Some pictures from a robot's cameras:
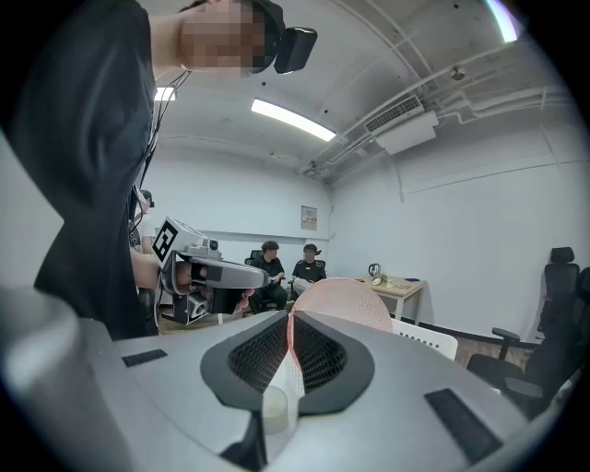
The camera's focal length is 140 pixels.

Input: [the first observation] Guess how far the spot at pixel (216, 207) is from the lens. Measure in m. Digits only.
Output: 2.38
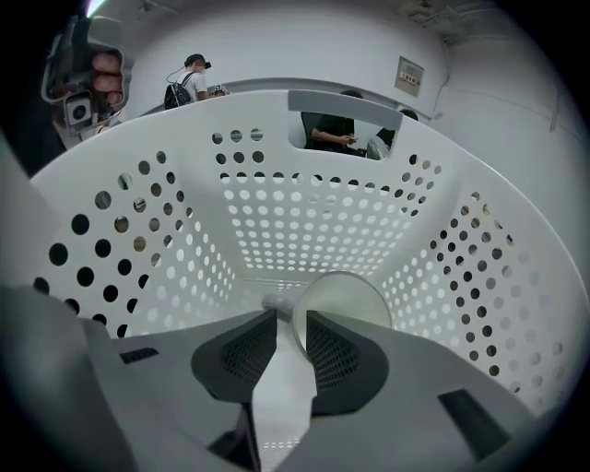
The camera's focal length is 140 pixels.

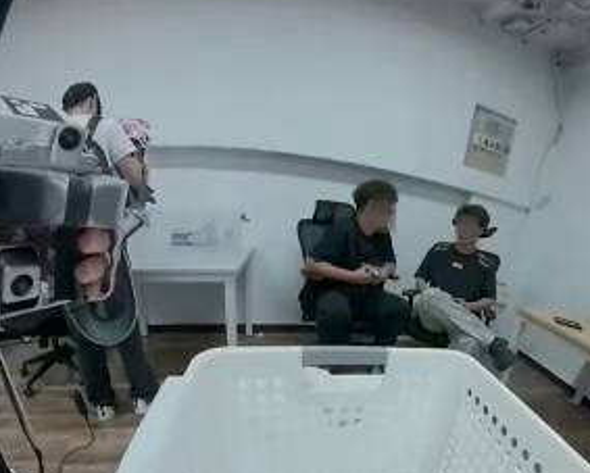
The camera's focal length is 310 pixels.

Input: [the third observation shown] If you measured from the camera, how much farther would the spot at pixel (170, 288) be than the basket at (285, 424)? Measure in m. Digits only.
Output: 2.44
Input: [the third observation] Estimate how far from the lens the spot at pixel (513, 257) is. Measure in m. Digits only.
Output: 2.77
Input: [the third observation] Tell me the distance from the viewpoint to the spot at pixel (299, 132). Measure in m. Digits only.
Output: 2.57
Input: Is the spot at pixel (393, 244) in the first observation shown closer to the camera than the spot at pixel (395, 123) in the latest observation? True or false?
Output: true
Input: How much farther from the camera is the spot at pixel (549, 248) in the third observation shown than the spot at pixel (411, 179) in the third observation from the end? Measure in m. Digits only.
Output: 0.51
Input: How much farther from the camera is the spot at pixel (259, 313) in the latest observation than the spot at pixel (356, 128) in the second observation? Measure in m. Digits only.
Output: 1.03
